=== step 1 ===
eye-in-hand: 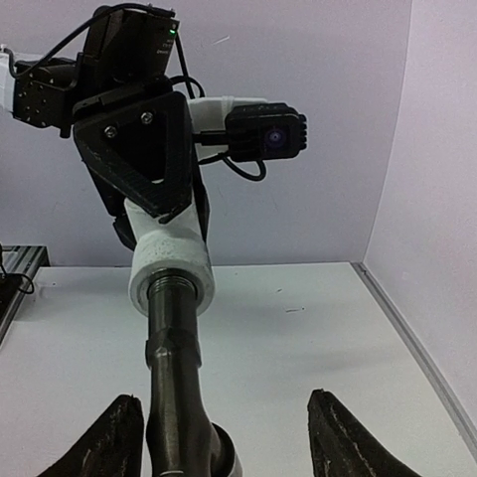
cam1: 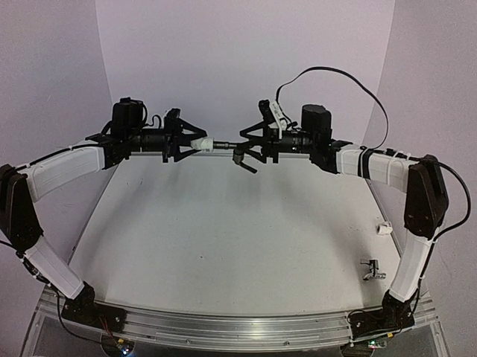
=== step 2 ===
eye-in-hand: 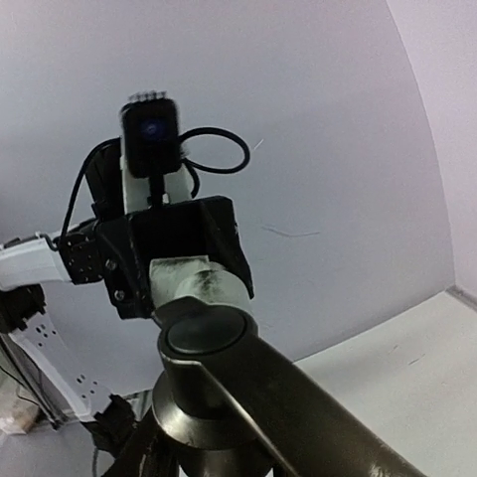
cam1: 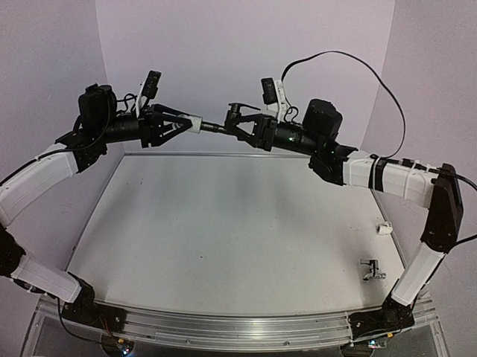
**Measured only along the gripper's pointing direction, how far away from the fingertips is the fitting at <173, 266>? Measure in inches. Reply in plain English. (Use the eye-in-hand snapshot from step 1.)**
2.2 inches more.

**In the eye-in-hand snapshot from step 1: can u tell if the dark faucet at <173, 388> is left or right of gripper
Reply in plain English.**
Left, that's it.

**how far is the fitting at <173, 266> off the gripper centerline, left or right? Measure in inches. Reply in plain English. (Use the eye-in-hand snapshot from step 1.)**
Roughly 0.9 inches to the left.

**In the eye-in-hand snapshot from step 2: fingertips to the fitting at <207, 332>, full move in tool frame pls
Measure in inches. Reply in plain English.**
0.2 inches to the left, 1.5 inches up and 0.2 inches back from the fingertips.

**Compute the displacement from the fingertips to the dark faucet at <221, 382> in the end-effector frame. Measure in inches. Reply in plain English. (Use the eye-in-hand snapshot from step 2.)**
It needs 0.1 inches to the left, 1.5 inches up and 0.8 inches back.

